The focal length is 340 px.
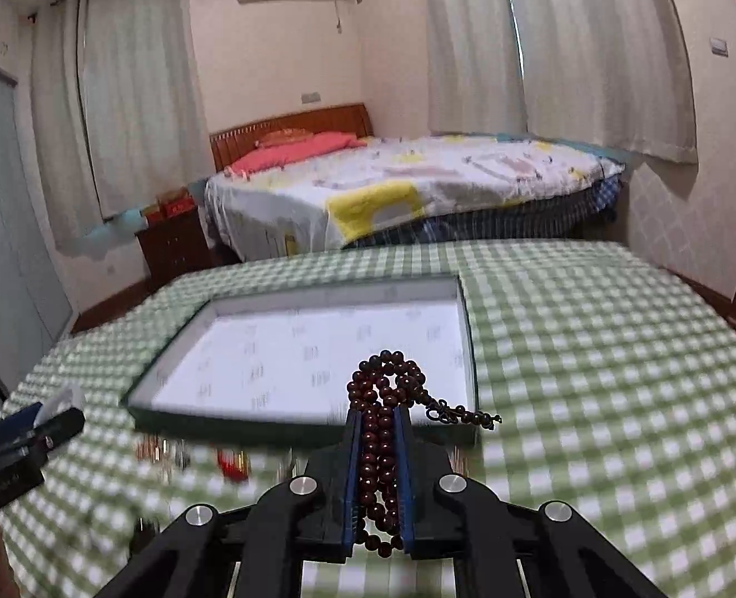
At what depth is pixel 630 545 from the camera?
0.113 metres

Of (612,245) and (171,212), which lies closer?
(612,245)

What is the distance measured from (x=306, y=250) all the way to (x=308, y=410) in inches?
21.85

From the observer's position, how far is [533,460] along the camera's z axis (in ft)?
0.629

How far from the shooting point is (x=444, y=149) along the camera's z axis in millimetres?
1394

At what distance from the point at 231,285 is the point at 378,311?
34.7 cm

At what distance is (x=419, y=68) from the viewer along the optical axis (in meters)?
2.089

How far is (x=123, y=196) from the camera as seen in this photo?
1887mm

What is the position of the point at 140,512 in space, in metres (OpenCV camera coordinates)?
(-0.186, 0.164, 0.188)

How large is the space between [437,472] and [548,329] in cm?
28.4

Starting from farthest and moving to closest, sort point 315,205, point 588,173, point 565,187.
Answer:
point 588,173, point 565,187, point 315,205

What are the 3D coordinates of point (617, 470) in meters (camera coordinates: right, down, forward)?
(0.169, 0.111, 0.162)

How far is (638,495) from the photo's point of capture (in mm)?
139

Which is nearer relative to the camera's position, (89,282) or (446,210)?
(446,210)

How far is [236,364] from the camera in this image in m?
0.346

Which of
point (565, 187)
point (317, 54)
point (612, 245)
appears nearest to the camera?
point (612, 245)

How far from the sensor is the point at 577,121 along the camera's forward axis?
1.251 m

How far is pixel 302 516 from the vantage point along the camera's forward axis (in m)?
0.066

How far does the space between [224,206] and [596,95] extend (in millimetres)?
1936

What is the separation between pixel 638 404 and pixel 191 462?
14.83 inches

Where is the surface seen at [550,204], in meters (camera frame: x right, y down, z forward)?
(0.594, -0.324, 0.986)

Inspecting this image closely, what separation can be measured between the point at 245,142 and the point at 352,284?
8.070 feet

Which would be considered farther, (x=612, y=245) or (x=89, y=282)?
(x=89, y=282)
